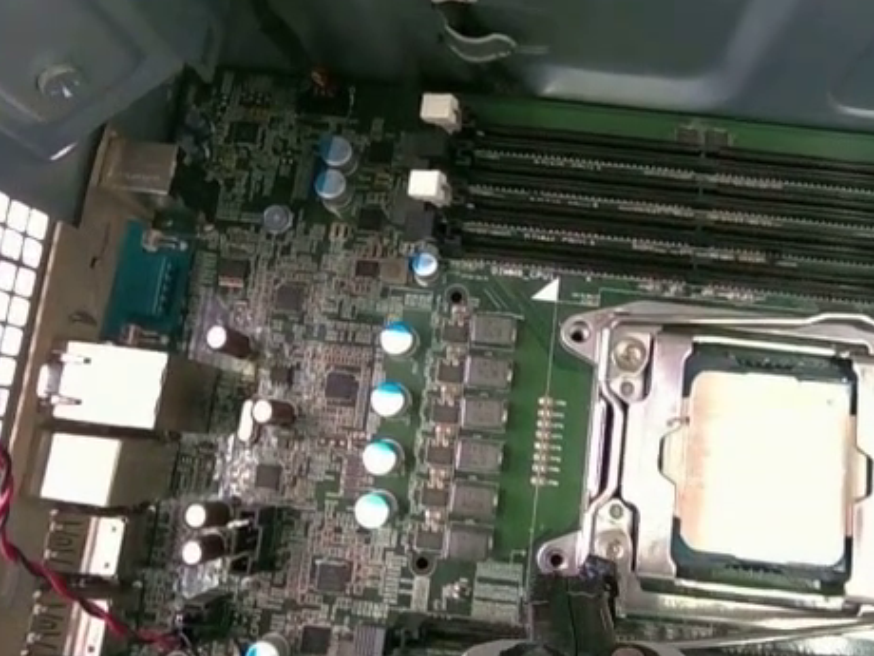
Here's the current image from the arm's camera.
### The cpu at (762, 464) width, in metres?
around 0.045 m

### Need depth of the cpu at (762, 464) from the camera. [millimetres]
around 180 mm

